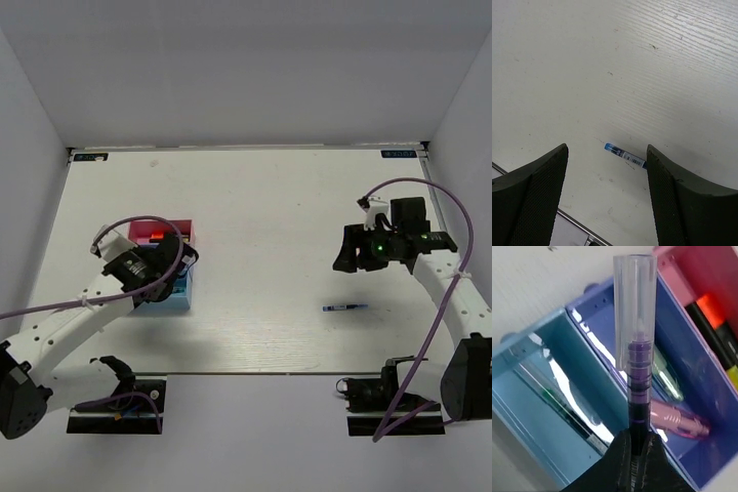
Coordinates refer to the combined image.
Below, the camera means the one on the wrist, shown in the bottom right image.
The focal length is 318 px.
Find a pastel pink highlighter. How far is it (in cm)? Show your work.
Pixel: (678, 421)
Edges: (674, 433), (683, 410)
Span in the image = √((683 - 674)² + (433 - 410)²) = 25 px
Real span ≈ 2.3 cm
Depth = focal length · real span / span in the image = 318 · 2.3 / 25 = 29.3 cm
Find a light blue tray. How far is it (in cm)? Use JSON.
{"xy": [513, 393], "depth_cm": 25.8}
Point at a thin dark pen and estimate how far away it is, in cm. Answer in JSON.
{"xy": [574, 418], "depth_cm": 27.4}
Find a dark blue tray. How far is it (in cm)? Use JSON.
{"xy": [682, 356], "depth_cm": 27.8}
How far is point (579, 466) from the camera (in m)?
0.28
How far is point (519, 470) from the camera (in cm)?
26.2
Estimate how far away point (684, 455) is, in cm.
31.1
